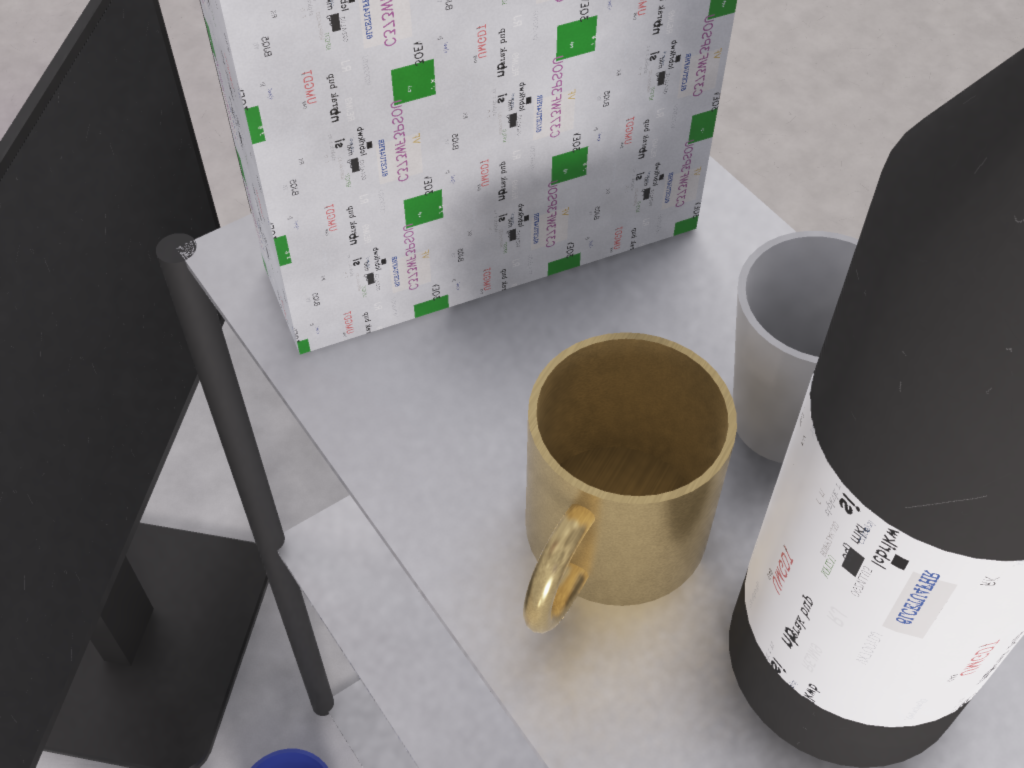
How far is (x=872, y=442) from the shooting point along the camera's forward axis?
0.302m

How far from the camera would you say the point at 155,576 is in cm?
110.7

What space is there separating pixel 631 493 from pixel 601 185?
138mm

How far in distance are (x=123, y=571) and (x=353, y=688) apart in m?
0.218

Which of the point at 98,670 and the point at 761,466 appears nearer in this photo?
the point at 761,466

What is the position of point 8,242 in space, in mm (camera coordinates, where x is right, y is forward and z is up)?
(-304, 736, 86)

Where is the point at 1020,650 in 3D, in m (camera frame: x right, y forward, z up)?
(0.192, 0.461, -0.101)

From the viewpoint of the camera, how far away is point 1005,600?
32.8 centimetres

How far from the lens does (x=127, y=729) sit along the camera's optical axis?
3.354ft

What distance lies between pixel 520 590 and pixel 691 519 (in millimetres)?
81

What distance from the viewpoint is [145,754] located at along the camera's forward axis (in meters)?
1.010

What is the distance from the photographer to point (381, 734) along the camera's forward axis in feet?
3.363

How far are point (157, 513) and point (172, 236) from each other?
0.628 m

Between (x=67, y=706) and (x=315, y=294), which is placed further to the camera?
(x=67, y=706)

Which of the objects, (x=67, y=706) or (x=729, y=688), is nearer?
(x=729, y=688)

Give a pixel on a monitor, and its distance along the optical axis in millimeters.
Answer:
(105, 418), 907 millimeters

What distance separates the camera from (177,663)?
3.468 feet

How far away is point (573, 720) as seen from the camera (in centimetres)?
44.4
